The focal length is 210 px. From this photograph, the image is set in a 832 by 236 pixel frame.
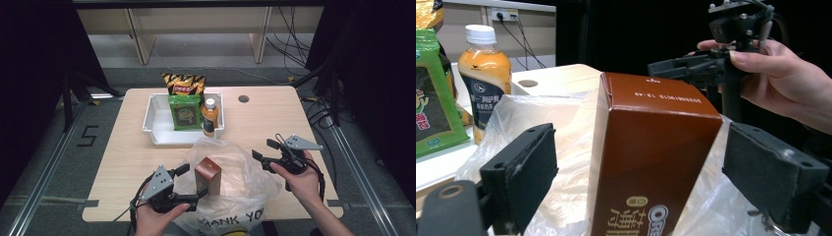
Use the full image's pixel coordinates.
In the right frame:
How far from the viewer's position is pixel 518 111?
193mm

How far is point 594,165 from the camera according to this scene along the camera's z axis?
0.129 metres

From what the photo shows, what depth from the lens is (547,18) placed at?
62.68 inches

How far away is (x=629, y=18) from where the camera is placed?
4.181ft

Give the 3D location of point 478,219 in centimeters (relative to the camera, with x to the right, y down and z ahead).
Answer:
(-3.4, 2.3, 4.9)

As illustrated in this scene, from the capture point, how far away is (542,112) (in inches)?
8.18

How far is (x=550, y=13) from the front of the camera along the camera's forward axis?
1.594 meters

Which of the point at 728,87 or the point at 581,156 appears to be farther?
the point at 581,156

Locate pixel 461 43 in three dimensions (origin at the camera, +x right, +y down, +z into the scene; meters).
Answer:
(-1.001, -0.461, 1.302)

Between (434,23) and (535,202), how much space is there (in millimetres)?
323

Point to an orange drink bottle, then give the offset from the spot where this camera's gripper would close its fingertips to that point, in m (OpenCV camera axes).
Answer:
[485,81], offset (-0.182, -0.054, 0.150)

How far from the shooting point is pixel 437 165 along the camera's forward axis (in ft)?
0.893

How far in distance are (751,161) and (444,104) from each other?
0.348 m

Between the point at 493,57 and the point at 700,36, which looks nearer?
the point at 493,57

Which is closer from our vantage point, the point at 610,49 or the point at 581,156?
the point at 581,156

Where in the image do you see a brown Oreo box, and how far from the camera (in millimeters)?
(651, 148), 99 millimeters

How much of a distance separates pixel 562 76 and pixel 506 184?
59.1 cm

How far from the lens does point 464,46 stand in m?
1.321

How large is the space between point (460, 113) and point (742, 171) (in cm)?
38.7
